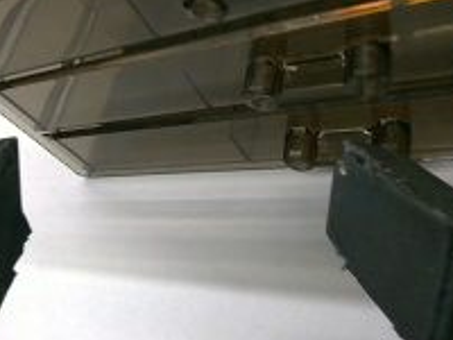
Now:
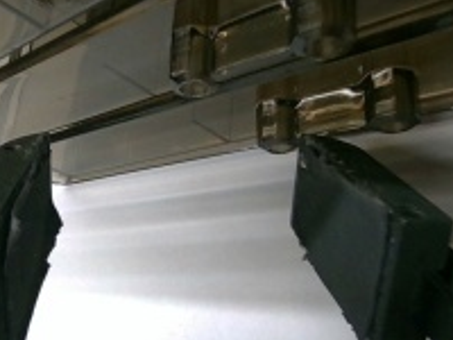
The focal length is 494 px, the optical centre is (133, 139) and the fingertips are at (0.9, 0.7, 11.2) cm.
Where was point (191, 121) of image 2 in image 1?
[226, 136]
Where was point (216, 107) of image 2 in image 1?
[247, 129]
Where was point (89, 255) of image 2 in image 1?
[103, 239]
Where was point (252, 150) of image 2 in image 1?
[271, 170]
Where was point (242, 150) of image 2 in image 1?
[260, 169]
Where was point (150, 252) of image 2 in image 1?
[166, 242]
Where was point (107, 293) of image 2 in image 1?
[118, 273]
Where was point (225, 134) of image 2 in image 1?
[248, 154]
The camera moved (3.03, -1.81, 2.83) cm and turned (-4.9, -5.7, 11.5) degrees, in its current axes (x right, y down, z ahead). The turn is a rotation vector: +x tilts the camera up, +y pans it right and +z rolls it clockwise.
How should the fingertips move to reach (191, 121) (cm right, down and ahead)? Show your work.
Match in image 1: (226, 136)
Lens distortion: small
Without the rotation = (226, 136) rotated by (4.9, 5.7, -11.5) degrees = (272, 69)
Disparity in x = 272 - 191 = 81 px
Pixels from centre = 272 - 133 = 139 px
Depth = (focal length * move right - pixels from centre * move ahead) / disparity = (494 * 3.03 - 139 * 2.83) / 81 = (1496.82 - 393.37) / 81 = 1103.45 / 81 = 13.6 cm
Right of the camera = (x - centre x) * depth / focal length = (191 - 133) * 13.6 / 494 = 1.6 cm
Down from the camera = (y - centre y) * depth / focal length = (121 - 139) * 13.6 / 494 = -0.5 cm
From the fingertips = (right, down, depth) - fingertips = (1.6, -0.5, 13.6) - (0.9, 0.7, 11.2) = (0.7, -1.2, 2.4) cm
Between the fingers? no
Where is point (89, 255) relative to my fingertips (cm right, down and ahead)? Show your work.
Match in image 1: (103, 239)
Lens distortion: small
Without the rotation = (103, 239) rotated by (4.9, 5.7, -11.5) degrees = (168, 195)
Disparity in x = 168 - 89 = 79 px
Pixels from centre = 168 - 133 = 35 px
Depth = (focal length * move right - pixels from centre * move ahead) / disparity = (494 * 3.03 - 35 * 2.83) / 79 = (1496.82 - 99.05) / 79 = 1397.77 / 79 = 17.7 cm
Right of the camera = (x - centre x) * depth / focal length = (89 - 133) * 17.7 / 494 = -1.6 cm
Down from the camera = (y - centre y) * depth / focal length = (255 - 139) * 17.7 / 494 = 4.2 cm
From the fingertips = (right, down, depth) - fingertips = (-1.6, 4.2, 17.7) - (0.9, 0.7, 11.2) = (-2.5, 3.5, 6.5) cm
Between the fingers? no
